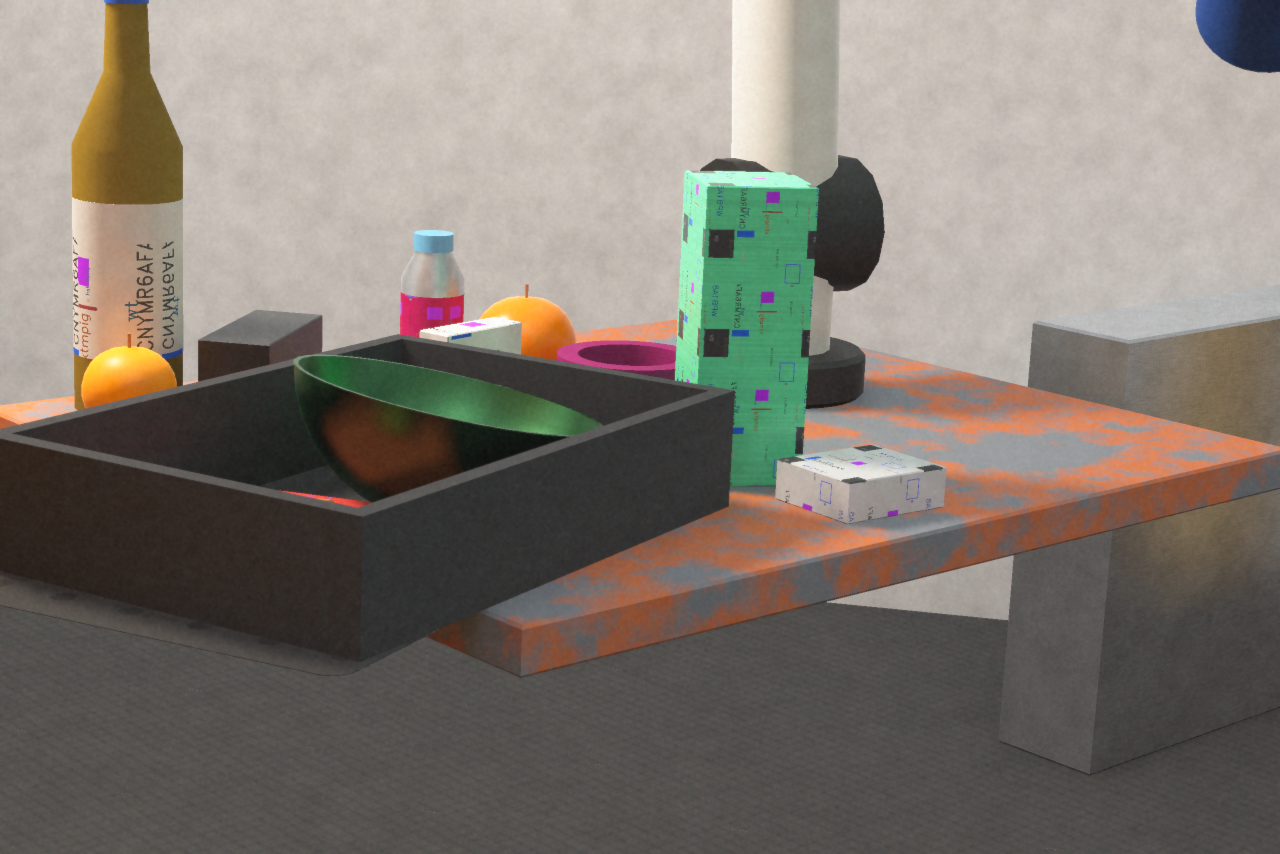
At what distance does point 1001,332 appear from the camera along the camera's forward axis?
3799 mm

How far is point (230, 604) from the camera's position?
1.22m

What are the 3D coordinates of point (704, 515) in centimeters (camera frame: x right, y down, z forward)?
(4.0, 5.5, 147.4)

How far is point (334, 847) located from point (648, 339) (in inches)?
43.97

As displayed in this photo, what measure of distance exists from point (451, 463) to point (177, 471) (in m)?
0.17

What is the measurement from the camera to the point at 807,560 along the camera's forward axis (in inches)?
54.86

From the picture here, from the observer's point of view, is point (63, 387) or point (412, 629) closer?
point (412, 629)

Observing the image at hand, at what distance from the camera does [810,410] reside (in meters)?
1.78

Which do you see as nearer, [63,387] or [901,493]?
[901,493]

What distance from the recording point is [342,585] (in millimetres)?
1178

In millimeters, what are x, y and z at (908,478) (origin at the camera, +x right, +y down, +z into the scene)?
(169, 32, 1496)

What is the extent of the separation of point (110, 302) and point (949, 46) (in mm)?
2298

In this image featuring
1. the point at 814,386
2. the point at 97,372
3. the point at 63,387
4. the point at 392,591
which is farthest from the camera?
the point at 63,387

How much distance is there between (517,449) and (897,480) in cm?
27.4

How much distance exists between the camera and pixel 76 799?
3.00 meters

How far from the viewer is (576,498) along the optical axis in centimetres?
133.7

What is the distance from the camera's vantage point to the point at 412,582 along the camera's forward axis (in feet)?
3.97
